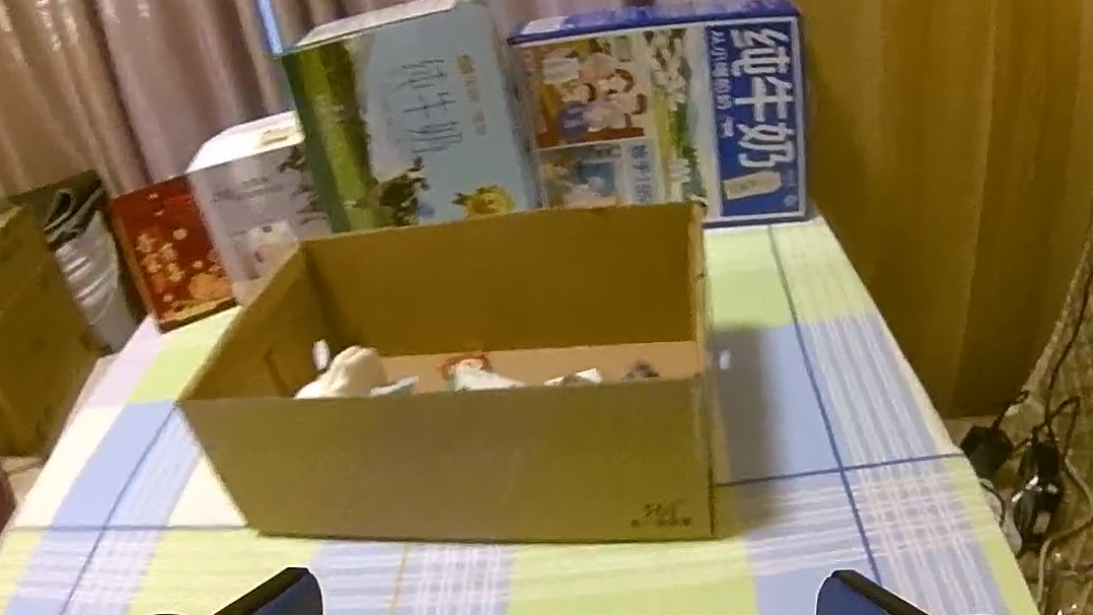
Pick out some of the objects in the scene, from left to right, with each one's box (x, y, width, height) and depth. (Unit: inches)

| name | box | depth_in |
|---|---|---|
| open brown cardboard box | [179, 204, 534, 338] | 25.1 |
| white box | [186, 113, 145, 191] | 27.7 |
| black power adapter | [960, 424, 54, 57] | 32.4 |
| black power adapter | [1011, 436, 54, 114] | 28.6 |

